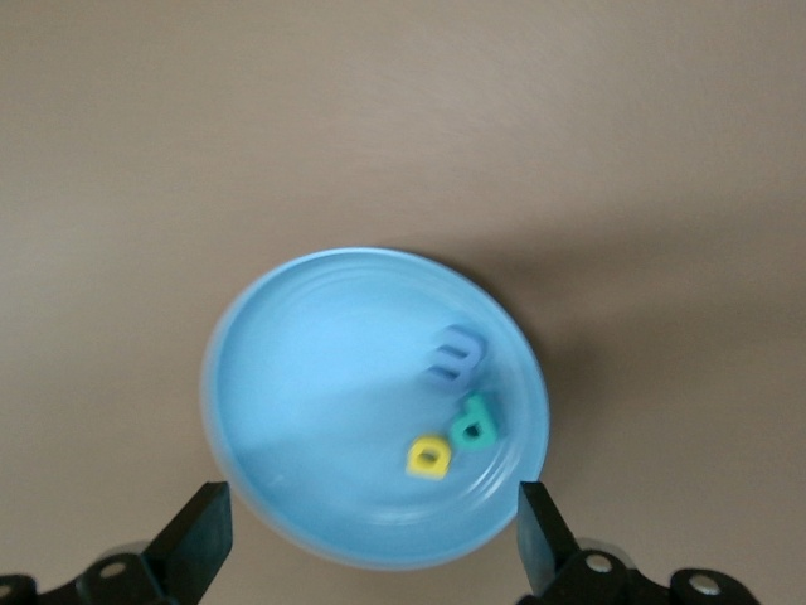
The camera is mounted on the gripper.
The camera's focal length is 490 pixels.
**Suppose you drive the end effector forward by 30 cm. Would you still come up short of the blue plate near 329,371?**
no

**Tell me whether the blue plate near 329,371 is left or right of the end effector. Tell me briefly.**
My answer: left.

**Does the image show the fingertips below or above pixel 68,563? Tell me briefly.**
The fingertips appear above pixel 68,563 in the image.

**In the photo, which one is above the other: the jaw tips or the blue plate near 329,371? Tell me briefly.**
The blue plate near 329,371 appears above the jaw tips in the photo.

